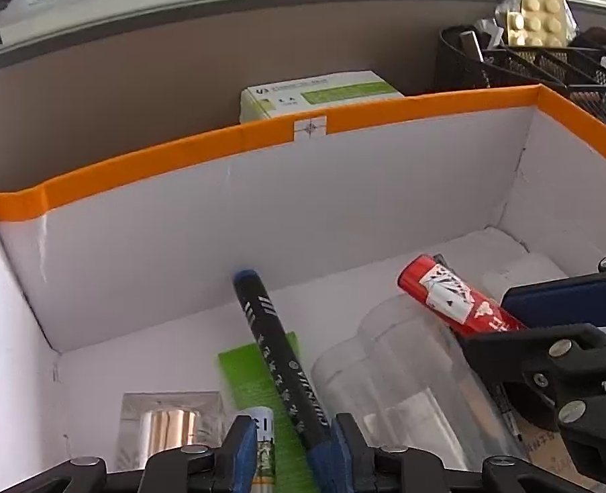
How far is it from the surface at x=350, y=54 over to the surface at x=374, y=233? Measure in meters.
~0.134 m

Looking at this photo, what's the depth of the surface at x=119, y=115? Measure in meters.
~0.288 m

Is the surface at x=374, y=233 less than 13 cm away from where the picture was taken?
No

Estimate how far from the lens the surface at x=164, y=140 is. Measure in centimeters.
~31.2 cm

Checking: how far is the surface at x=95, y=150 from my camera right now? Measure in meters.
~0.296 m

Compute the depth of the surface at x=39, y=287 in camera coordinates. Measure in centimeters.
~20.3 cm

